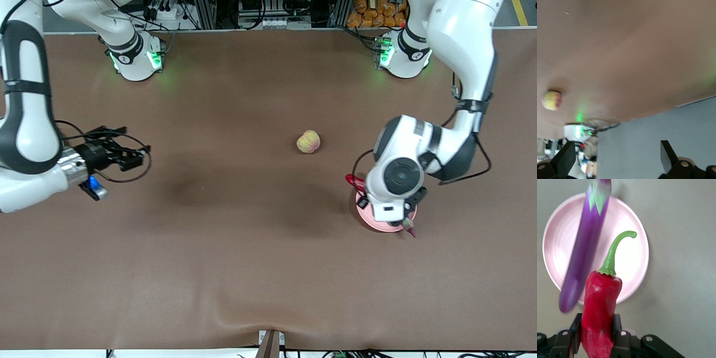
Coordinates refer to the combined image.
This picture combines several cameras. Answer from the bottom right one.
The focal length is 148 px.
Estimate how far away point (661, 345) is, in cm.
10.2
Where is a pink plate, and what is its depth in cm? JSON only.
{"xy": [634, 260], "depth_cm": 26.3}
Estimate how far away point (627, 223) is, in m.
0.252
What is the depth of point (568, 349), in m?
0.090
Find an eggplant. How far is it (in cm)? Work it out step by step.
Position in the image: (581, 251)
Opposite edges: (574, 242), (596, 248)
Size in the image = √((596 - 574)² + (248 - 242)²) = 23 px
True size ≈ 3.6 cm
Distance = focal length · true size / size in the image = 148 · 3.6 / 23 = 23.2 cm
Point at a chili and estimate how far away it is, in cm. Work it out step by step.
Position in the image: (598, 312)
Opposite edges: (585, 291), (617, 297)
Size in the image = √((617 - 585)² + (297 - 291)²) = 33 px
True size ≈ 3.0 cm
Distance = focal length · true size / size in the image = 148 · 3.0 / 33 = 13.5 cm
